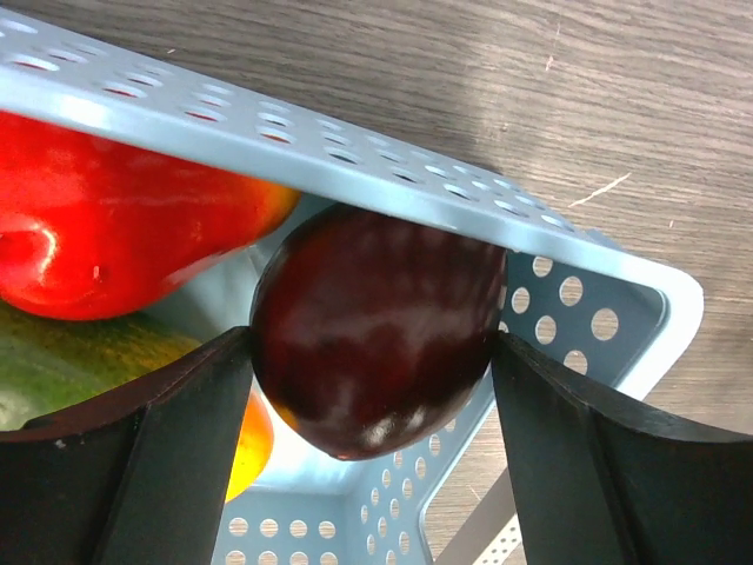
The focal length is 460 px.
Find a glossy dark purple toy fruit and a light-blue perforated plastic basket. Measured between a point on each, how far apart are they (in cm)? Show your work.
Glossy dark purple toy fruit: pixel (374, 314), depth ≈ 11.4 cm
Light-blue perforated plastic basket: pixel (610, 312), depth ≈ 12.2 cm
Offset across the image ≈ 6.3 cm
Depth offset = 12.2 − 11.4 = 0.8 cm
Total distance = √(offset across the image² + depth offset²) = √(6.3² + 0.8²) = 6.4 cm
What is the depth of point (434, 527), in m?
0.297
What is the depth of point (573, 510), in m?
0.083
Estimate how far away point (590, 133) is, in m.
0.165
